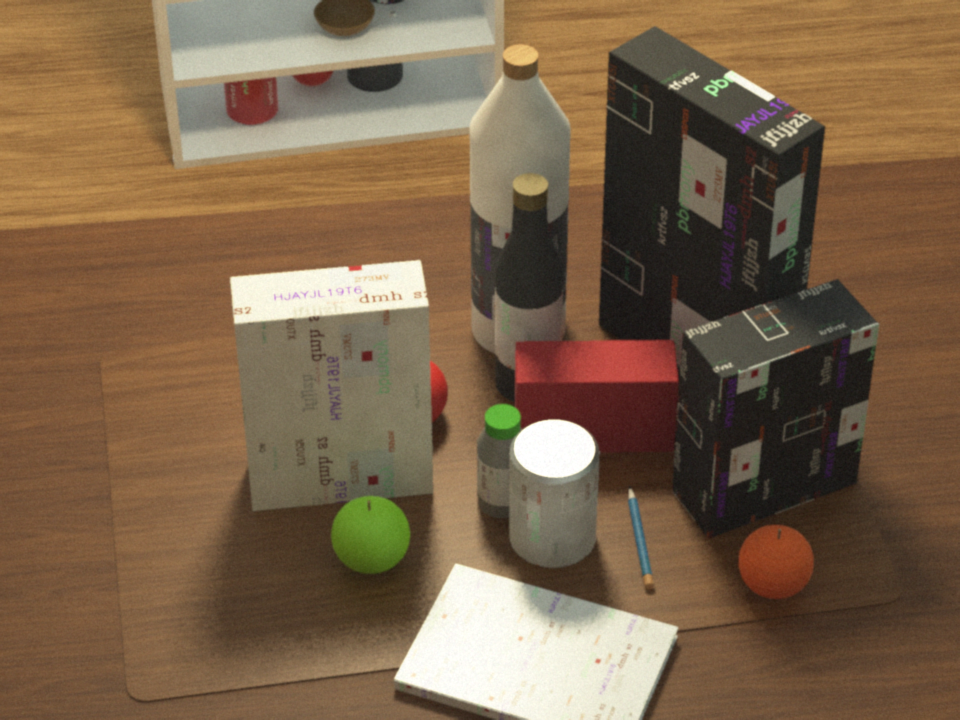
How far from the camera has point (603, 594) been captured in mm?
2073

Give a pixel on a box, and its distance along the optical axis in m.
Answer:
[335,383], 2.055 m

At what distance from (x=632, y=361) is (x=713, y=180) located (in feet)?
0.593

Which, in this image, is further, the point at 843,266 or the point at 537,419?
the point at 843,266

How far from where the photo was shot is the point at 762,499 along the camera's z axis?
2117 millimetres

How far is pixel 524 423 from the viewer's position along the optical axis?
2.170 metres

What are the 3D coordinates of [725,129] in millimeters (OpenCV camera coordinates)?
(202, -190, 2037)

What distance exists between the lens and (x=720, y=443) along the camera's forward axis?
204.1 cm

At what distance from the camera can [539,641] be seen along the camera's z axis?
202.0cm

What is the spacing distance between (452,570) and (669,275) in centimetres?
33.7

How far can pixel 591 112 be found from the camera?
390.9 centimetres

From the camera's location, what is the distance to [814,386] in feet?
6.727

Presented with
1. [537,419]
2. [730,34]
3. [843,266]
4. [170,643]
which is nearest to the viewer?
[170,643]

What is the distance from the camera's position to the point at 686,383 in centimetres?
205.8

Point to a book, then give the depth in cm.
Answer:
(533, 653), 201.1 cm

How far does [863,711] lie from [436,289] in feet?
2.037

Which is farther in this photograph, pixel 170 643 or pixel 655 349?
pixel 655 349

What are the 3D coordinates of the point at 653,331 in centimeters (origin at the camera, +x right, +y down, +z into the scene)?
(15.8, -2.6, 225.5)

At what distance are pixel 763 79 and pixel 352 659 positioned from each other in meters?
2.143
